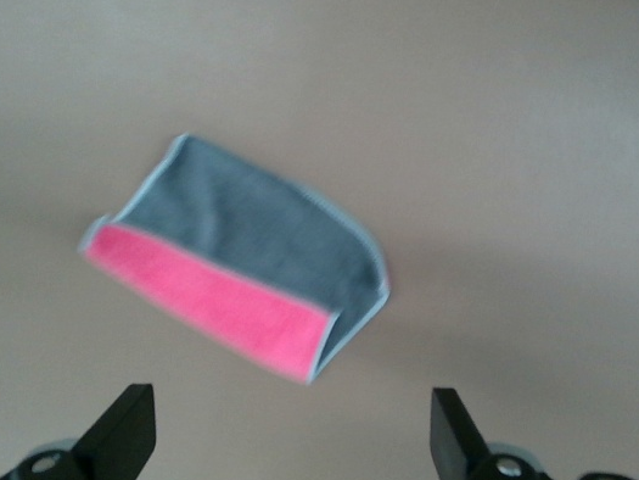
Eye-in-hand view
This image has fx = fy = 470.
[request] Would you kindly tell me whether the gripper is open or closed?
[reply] The gripper is open, with its two fingers spread well apart.
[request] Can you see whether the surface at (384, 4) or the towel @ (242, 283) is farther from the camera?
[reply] the towel @ (242, 283)
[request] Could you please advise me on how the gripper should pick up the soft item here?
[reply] Please pinch it gently by an edge or through its layers, as it is soft and may unfold when lifted.
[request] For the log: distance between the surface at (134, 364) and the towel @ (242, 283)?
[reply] roughly 14.1 cm
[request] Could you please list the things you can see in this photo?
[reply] I can see a folded grey and pink cloth with pale blue edging, two black gripper fingers, and a plain beige-grey surface.
